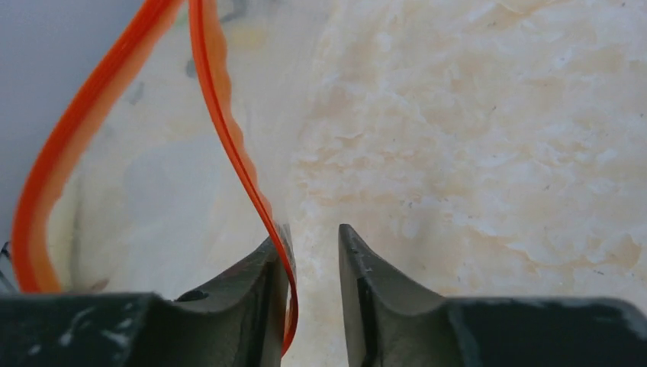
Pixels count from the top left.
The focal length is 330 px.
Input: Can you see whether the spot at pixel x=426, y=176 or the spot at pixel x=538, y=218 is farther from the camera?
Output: The spot at pixel x=426, y=176 is the farther one.
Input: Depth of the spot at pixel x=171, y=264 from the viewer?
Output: About 37 cm.
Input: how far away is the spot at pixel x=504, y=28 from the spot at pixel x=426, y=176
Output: Roughly 14 cm.
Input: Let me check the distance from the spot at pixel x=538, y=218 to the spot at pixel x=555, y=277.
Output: I get 4 cm.
